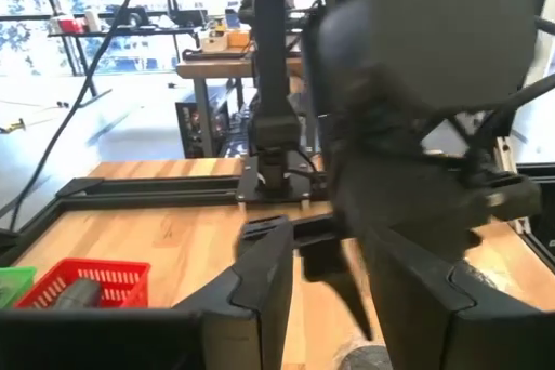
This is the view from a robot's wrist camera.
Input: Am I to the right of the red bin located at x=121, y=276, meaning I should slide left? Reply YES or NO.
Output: YES
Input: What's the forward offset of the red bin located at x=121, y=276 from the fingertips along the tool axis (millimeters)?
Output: 239 millimeters
